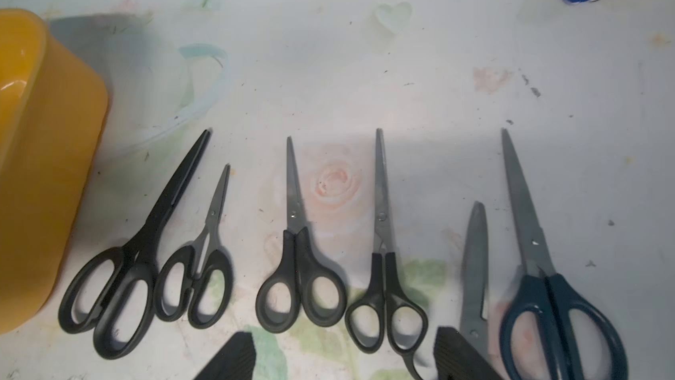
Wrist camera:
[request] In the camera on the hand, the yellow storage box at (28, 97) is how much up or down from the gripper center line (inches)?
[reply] 2.2 inches up
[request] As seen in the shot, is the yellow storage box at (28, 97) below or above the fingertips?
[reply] above
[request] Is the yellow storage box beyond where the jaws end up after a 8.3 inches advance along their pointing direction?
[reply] no
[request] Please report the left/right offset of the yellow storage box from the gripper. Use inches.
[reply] 8.3 inches left
